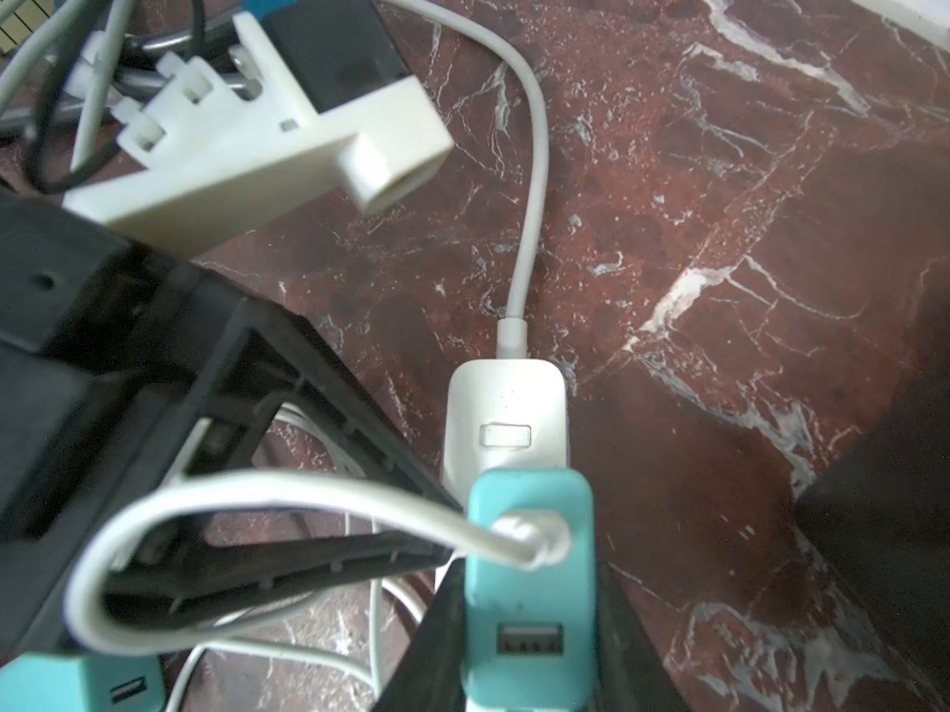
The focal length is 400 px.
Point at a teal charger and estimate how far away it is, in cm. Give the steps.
Pixel: (529, 621)
Edges: (465, 589), (595, 590)
Size in pixels = sqrt((595 - 465)**2 + (590 - 589)**2) = 130 px
Real size ~ 2.5 cm
Depth = focal length * real size / size in pixels = 400 * 2.5 / 130 = 7.7 cm
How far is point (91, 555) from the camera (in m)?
0.07
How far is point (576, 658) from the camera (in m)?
0.07
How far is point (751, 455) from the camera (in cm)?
14.3
